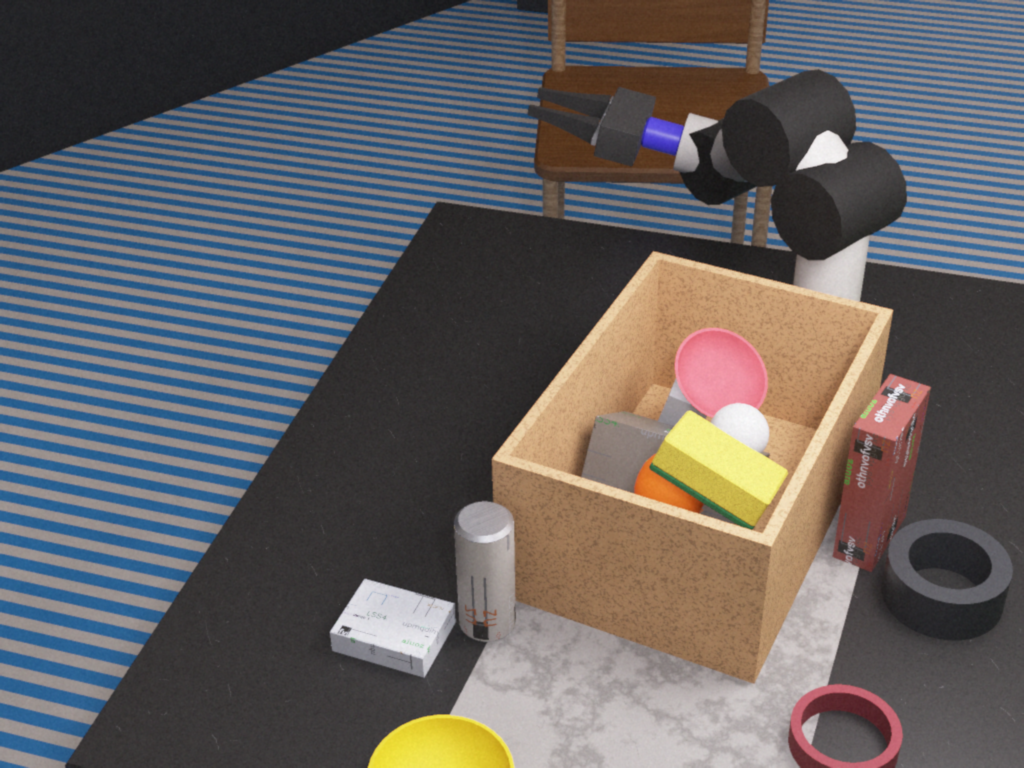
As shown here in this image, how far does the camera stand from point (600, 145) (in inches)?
75.83

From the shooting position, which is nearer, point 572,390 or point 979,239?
point 572,390

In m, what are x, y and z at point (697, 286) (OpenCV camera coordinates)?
(0.197, -0.104, 1.583)

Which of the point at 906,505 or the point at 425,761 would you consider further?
the point at 906,505

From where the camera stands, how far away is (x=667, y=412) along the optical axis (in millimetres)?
1526

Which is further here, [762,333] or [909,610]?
[762,333]

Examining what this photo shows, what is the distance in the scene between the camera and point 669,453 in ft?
4.330

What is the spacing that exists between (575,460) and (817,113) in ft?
1.502

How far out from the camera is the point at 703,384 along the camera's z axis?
4.968 ft

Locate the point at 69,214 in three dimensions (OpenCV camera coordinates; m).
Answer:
(-1.017, -0.389, 3.424)

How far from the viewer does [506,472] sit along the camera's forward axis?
52.37 inches

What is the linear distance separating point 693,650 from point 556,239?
29.06 inches

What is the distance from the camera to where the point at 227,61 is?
3.879 m

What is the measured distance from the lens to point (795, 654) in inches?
53.75

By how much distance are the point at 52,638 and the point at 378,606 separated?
1.181 metres

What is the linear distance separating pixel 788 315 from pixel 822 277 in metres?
0.113

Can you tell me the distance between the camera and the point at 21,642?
2.372 meters
